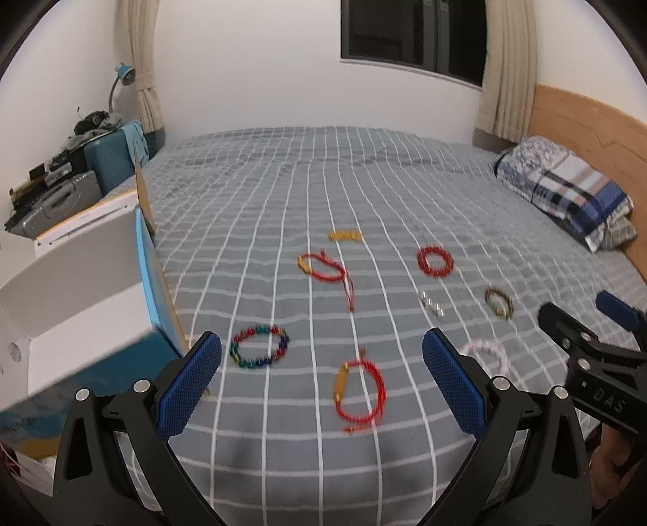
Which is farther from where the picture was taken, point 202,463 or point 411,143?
point 411,143

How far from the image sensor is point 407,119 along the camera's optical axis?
1066 mm

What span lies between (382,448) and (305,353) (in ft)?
0.427

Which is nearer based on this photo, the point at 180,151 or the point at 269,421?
the point at 269,421

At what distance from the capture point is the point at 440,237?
1.474 feet

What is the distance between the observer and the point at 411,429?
0.182 metres

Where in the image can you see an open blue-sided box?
[81,291]

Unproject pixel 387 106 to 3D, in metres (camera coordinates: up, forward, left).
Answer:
(0.797, 1.031, -0.327)

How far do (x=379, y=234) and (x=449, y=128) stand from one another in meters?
1.103

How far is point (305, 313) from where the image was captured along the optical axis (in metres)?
0.303

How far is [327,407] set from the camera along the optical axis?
0.207 m

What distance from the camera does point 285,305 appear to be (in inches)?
12.36

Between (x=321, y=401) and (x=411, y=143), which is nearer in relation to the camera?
(x=321, y=401)

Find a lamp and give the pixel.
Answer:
(121, 81)

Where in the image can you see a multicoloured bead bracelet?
[259,351]

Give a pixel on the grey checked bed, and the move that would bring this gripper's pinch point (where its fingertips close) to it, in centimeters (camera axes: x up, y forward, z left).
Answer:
(364, 194), offset (22.4, 50.3, -11.2)

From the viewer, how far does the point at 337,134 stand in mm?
1014

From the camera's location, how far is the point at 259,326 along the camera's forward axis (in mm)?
286

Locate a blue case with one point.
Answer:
[108, 161]

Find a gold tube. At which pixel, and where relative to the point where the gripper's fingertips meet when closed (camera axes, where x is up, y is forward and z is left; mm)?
[341,383], offset (-82, 98, -20)

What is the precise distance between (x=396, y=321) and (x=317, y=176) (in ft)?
1.876

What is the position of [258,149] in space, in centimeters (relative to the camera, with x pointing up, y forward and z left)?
(48.4, 92.9, 26.2)

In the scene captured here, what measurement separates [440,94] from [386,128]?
374mm
